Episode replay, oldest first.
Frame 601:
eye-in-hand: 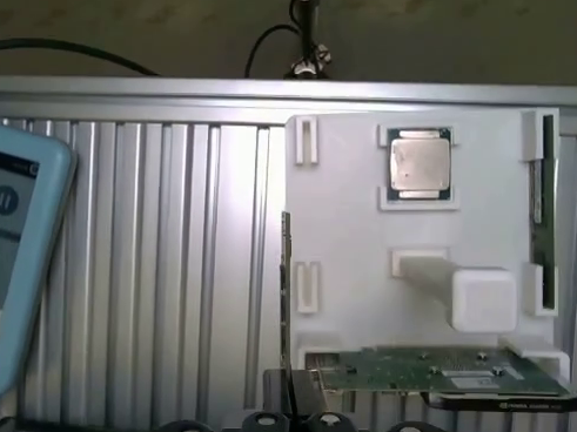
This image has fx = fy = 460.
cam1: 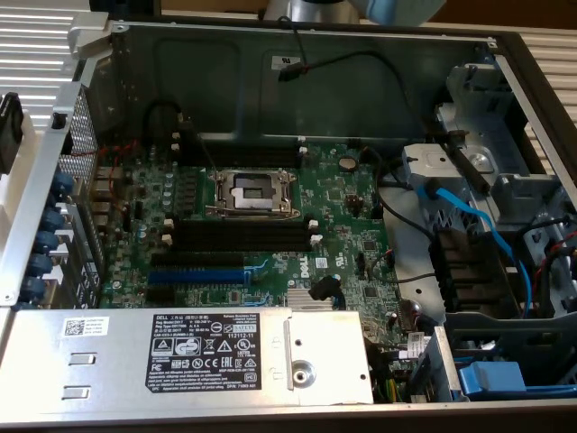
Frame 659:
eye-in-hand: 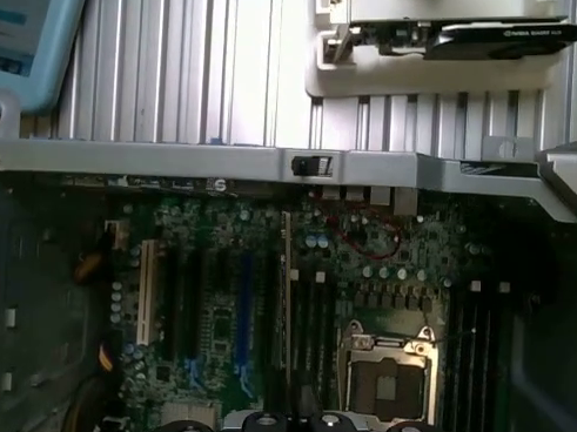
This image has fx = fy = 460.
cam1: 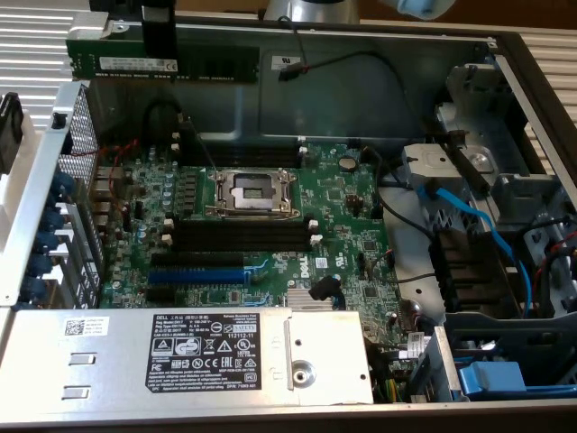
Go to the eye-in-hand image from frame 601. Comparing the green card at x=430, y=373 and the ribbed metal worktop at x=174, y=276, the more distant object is the ribbed metal worktop.
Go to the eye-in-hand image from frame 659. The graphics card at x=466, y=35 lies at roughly 0.313 m from the camera.
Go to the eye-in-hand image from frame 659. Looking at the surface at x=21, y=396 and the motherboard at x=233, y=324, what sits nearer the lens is the surface at x=21, y=396.
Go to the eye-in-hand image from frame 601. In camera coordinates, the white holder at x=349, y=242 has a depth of 0.362 m.
